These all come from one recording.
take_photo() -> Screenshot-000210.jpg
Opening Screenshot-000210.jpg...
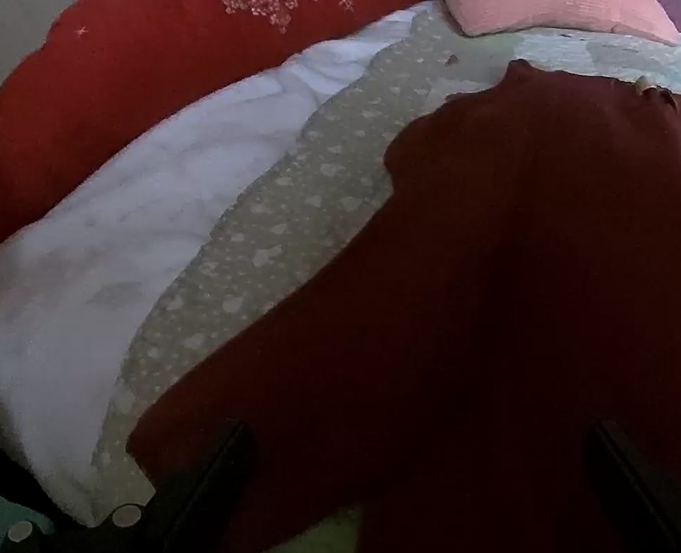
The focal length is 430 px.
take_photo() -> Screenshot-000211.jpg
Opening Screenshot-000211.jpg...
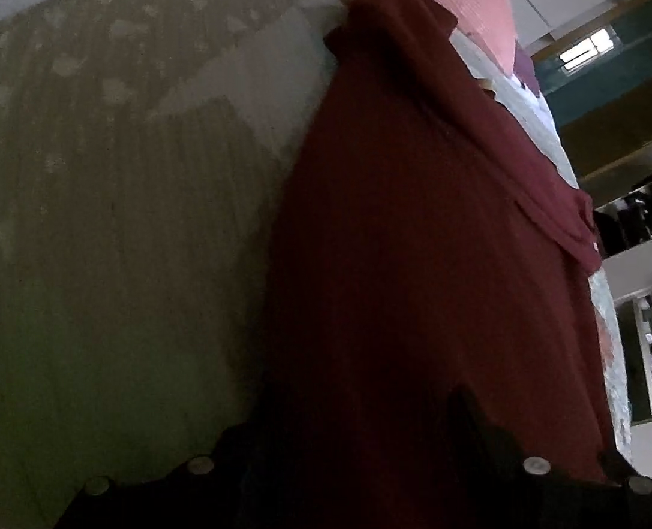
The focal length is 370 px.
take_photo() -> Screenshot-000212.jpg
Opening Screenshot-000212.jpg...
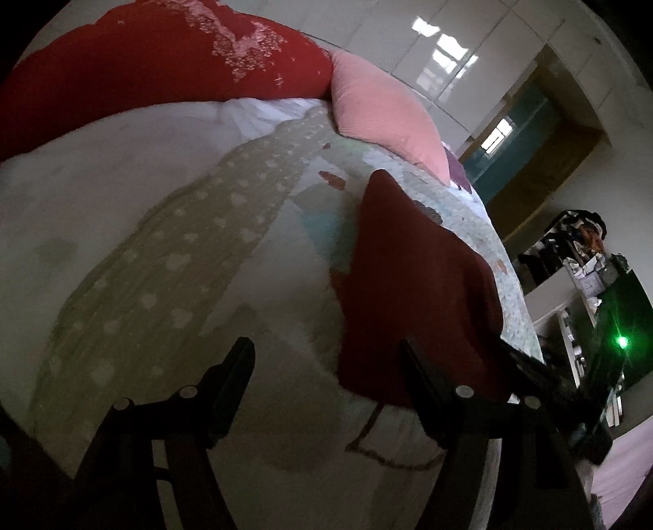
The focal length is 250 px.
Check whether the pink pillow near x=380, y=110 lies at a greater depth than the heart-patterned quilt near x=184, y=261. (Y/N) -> Y
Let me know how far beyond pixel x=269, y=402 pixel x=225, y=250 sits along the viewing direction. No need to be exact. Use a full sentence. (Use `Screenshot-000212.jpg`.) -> The additional distance from the camera to pixel x=225, y=250, beyond pixel x=269, y=402, is 5 centimeters.
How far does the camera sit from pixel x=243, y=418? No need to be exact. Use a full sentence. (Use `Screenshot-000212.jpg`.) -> Seen from the camera, pixel x=243, y=418 lies at a depth of 13 centimeters.
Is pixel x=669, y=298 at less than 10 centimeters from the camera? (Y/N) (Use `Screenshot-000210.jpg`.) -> N
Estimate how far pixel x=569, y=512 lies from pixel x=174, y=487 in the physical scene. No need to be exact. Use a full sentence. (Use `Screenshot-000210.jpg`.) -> The actual distance between pixel x=174, y=487 and pixel x=569, y=512 is close to 14 centimeters.
